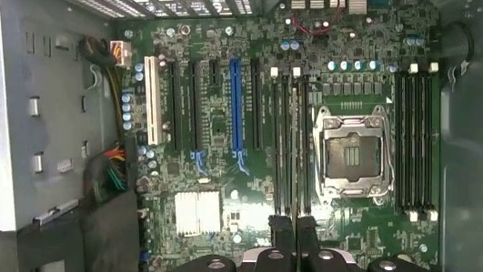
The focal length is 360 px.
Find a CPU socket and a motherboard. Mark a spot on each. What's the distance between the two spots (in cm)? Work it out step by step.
CPU socket: pixel (350, 143), depth ≈ 36.7 cm
Motherboard: pixel (259, 117), depth ≈ 36.2 cm
Offset in the image plane ≈ 9.6 cm
Depth offset = 36.7 − 36.2 = 0.5 cm
Total distance = √(offset in the image plane² + depth offset²) = √(9.6² + 0.5²) = 9.6 cm
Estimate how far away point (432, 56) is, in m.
0.365
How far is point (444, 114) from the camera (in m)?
0.366
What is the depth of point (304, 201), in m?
0.373
